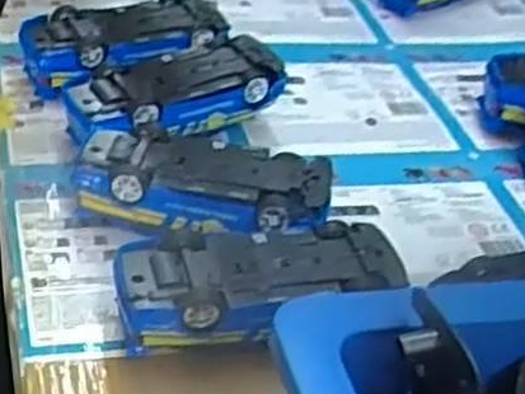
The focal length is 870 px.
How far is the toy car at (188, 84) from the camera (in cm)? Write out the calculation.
Edge pixels: (67, 125), (285, 67)
Actual size ~ 13.3 cm
Apparent size = sqrt((285 - 67)**2 + (125 - 67)**2) = 226 px
Distance = focal length * actual size / apparent size = 870 * 13.3 / 226 = 51.2 cm
